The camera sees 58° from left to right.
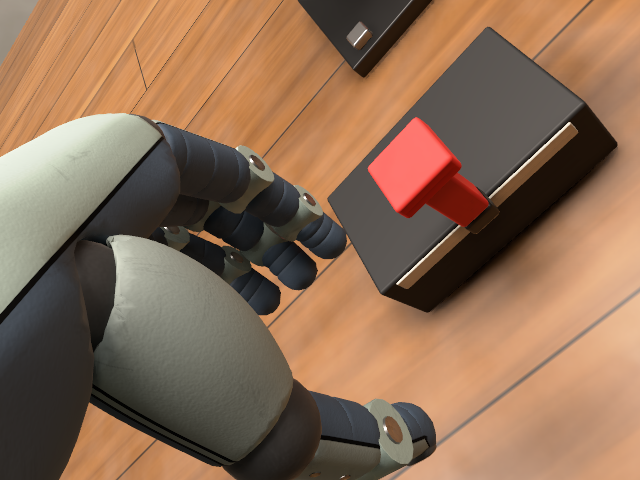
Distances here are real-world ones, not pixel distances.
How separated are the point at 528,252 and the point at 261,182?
189mm

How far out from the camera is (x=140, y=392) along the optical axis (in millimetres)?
78

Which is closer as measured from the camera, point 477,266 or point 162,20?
point 477,266

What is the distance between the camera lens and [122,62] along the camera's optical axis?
0.798 m

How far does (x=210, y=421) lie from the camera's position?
0.083 metres

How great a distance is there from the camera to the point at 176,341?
78mm

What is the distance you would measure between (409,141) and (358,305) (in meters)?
0.155

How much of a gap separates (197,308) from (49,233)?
0.022 meters

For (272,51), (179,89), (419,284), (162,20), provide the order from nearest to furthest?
(419,284) → (272,51) → (179,89) → (162,20)

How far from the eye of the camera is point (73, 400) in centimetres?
7.0

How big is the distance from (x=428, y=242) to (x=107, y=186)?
21.0 cm

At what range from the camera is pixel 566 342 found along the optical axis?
10.44 inches

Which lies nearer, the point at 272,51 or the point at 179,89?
the point at 272,51

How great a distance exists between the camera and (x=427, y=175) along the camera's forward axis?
0.216m

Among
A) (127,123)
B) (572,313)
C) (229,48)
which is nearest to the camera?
(127,123)

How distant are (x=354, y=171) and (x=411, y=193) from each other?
0.118 metres

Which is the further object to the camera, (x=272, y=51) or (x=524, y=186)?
(x=272, y=51)

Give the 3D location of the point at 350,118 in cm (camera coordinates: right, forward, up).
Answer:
(2.3, 42.2, 9.0)

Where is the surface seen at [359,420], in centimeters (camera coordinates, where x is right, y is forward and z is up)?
(0.7, 10.8, -3.4)

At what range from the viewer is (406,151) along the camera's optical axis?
227 mm

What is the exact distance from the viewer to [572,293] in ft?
0.886

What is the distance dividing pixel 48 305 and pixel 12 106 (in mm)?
1285

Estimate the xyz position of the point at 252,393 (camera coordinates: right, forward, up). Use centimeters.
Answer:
(-1.0, 8.6, -2.3)
